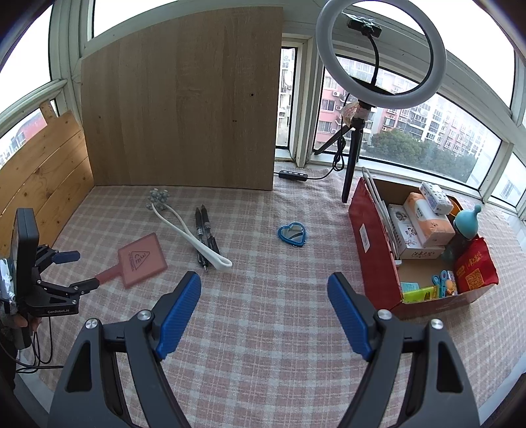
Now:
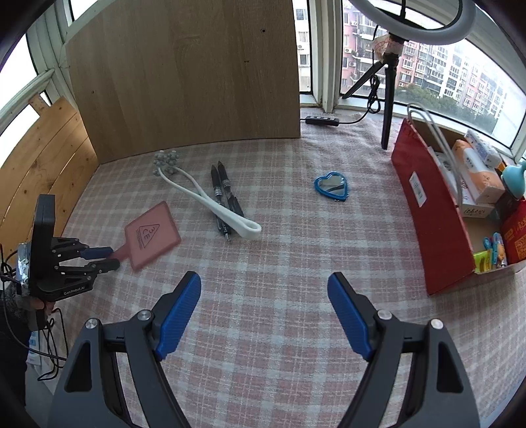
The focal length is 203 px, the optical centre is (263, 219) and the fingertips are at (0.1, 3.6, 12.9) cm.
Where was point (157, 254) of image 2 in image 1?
[146, 276]
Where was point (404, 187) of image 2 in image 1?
[356, 235]
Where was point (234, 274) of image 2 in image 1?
[208, 297]
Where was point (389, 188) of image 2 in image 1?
[341, 237]
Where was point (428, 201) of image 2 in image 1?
[371, 247]
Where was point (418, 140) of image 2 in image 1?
[368, 197]
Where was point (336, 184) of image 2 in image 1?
[297, 232]
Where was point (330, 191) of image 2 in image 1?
[290, 238]
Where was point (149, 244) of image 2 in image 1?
[140, 267]
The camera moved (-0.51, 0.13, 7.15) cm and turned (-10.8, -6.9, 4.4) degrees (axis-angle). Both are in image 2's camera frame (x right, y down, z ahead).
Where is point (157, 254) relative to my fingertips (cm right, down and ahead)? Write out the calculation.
Match in image 1: (146, 276)
Lens distortion: too large to triangulate
Estimated depth ≈ 25.2 cm
Right of the camera ≈ -14.8 cm
Down from the camera ≈ 4.9 cm
Offset = (right, down, depth) - fingertips = (-14.8, 4.9, 25.2) - (0.1, 3.6, 12.9) = (-14.9, 1.3, 12.3) cm
Between the fingers? no
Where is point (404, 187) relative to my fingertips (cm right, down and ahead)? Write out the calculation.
Match in image 1: (356, 235)
Lens distortion: too large to triangulate
Estimated depth ≈ 25.8 cm
Right of the camera ≈ 22.1 cm
Down from the camera ≈ -5.1 cm
Offset = (right, down, depth) - fingertips = (22.1, -5.1, 25.8) - (0.1, 3.6, 12.9) = (22.0, -8.7, 12.9) cm
Between the fingers? no
